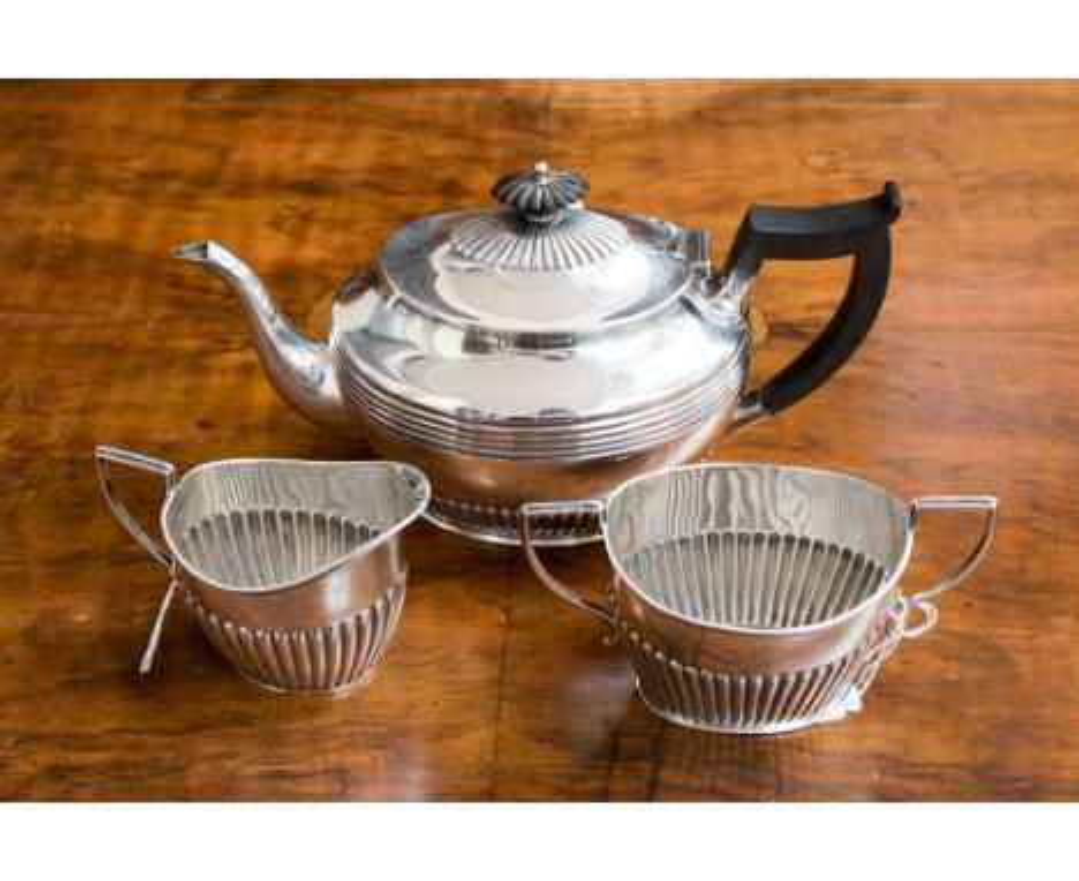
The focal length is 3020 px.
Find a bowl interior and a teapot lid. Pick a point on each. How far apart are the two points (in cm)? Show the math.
Bowl interior: at (757, 543), depth ≈ 109.5 cm
Teapot lid: at (536, 261), depth ≈ 109.0 cm
Offset across the image ≈ 13.0 cm
Depth offset = 109.5 − 109.0 = 0.5 cm
Distance = √(offset across the image² + depth offset²) = √(13.0² + 0.5²) = 13.0 cm
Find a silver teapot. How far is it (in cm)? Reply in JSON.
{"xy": [559, 342], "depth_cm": 107.9}
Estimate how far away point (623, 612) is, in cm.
103.3
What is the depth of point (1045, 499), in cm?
115.2
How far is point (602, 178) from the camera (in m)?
1.373
